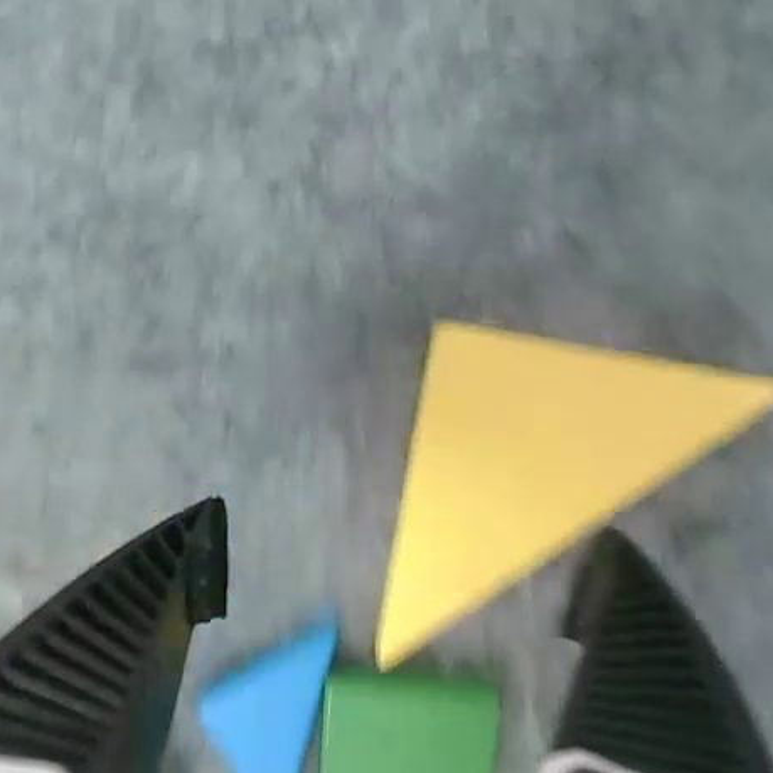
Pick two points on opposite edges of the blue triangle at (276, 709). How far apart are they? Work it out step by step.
Real size ≈ 2.4 cm
Edges: (206, 691), (315, 720)
Size in the image = √((315 - 206)² + (720 - 691)²) = 113 px
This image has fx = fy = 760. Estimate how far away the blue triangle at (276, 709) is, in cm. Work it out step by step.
Depth = focal length × real size / size in the image = 760 × 2.4 / 113 = 16.1 cm
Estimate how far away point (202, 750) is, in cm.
17.0
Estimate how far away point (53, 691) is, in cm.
8.5
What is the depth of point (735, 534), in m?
0.163
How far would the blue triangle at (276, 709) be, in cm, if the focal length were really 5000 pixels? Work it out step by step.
Depth = focal length × real size / size in the image = 5000 × 2.4 / 113 = 106.2 cm
